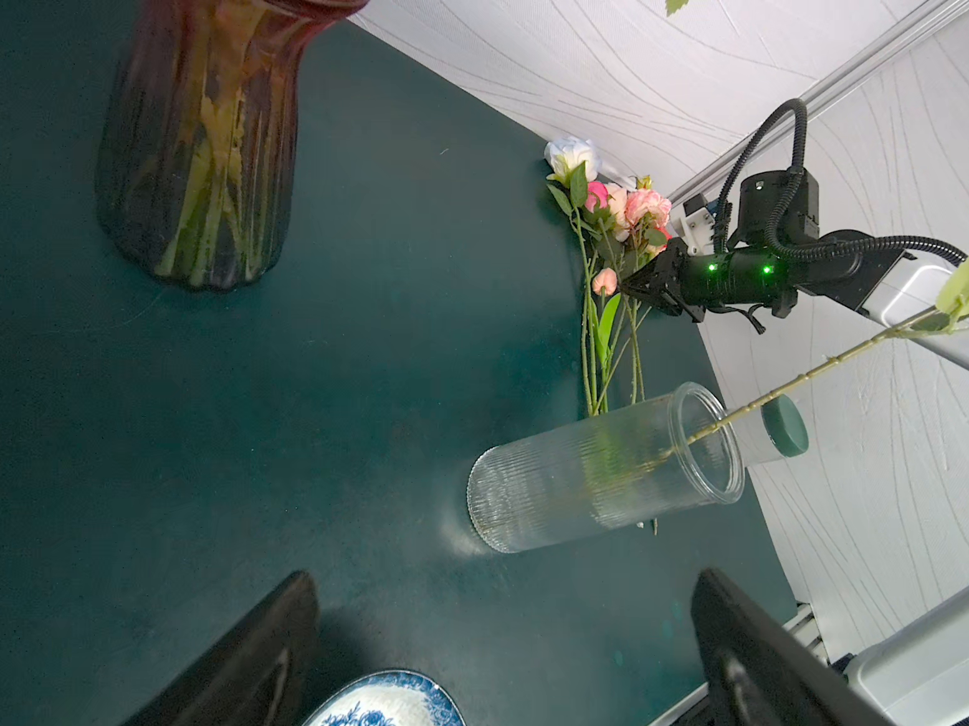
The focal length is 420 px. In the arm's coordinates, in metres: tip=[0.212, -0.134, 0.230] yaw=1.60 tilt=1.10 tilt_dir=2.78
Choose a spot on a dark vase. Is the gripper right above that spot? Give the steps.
Dark vase: pixel (202, 142)
Going straight down, the gripper lands at: (279, 602)
Gap right in the picture ~ -0.104 m
Gap up in the picture ~ 0.190 m
Picture right, in the arm's axes = (cos(yaw), sin(yaw)) = (cos(1.60), sin(1.60)) = (-0.029, 1.000)
Picture up, in the arm's axes = (-sin(yaw), cos(yaw)) = (-1.000, -0.029)
Move = gap right * picture right + gap up * picture up = -0.104 * (-0.029, 1.000) + 0.190 * (-1.000, -0.029) = (-0.187, -0.110) m
New position = tip + move = (0.212, -0.134) + (-0.187, -0.110) = (0.025, -0.244) m
Distance to move = sqrt((-0.187)**2 + (-0.110)**2) = 0.217 m
Lined up (within 0.02 m)? 0.217 >= 0.02, so no
